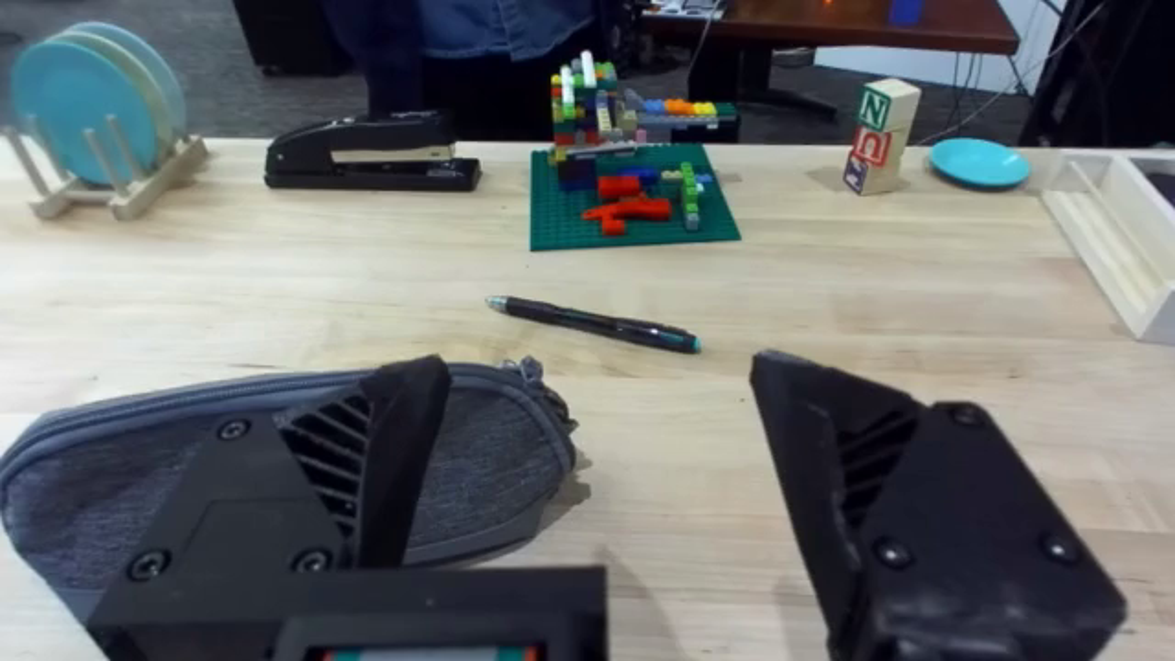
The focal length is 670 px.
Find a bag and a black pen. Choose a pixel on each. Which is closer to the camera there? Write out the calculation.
Bag: pixel (487, 463), depth ≈ 28.8 cm
Black pen: pixel (592, 325), depth ≈ 42.9 cm
Compare the depths: 28.8 < 42.9
Closer to the camera: bag
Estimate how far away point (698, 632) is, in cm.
28.4
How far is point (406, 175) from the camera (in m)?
0.57
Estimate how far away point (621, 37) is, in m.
1.02
